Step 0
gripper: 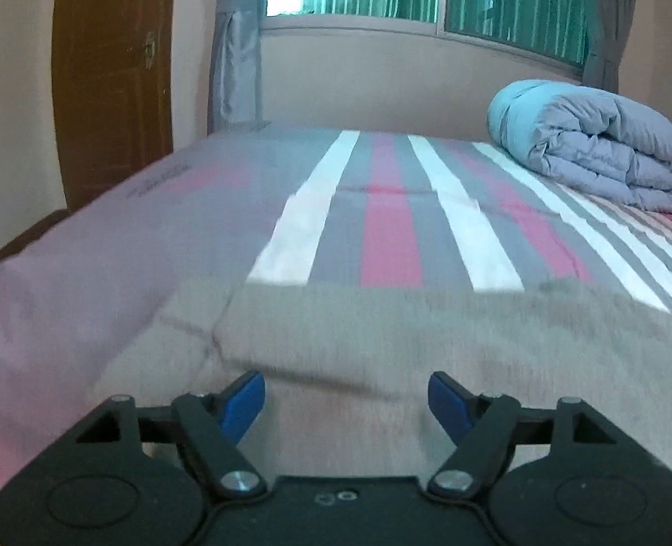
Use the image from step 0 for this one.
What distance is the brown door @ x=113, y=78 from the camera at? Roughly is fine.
128 cm
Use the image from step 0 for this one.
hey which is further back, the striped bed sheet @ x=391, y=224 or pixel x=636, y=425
the striped bed sheet @ x=391, y=224
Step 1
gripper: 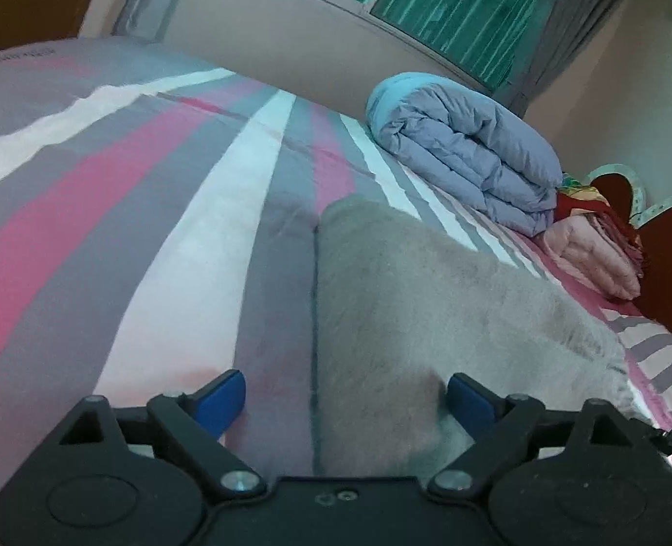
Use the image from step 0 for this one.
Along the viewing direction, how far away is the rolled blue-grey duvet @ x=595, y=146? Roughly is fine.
64 cm
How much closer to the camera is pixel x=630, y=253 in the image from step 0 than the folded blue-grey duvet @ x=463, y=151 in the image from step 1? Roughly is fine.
39 cm
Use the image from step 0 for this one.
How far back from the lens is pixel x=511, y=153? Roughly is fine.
83 cm
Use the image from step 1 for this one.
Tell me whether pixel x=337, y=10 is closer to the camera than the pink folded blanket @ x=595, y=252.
no
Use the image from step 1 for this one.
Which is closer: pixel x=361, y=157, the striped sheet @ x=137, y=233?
the striped sheet @ x=137, y=233
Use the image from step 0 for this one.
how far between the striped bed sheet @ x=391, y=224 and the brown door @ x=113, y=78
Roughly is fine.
166 cm
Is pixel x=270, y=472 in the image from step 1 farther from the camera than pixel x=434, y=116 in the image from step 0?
no
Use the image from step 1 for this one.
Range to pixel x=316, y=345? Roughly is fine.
18 cm
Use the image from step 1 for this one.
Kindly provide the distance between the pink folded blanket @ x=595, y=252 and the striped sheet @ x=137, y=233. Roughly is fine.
110 cm
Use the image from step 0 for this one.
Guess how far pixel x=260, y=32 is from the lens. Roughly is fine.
126 cm
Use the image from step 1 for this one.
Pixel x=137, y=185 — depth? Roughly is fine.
22 cm
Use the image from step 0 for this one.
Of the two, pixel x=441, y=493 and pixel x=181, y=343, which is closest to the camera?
pixel x=441, y=493
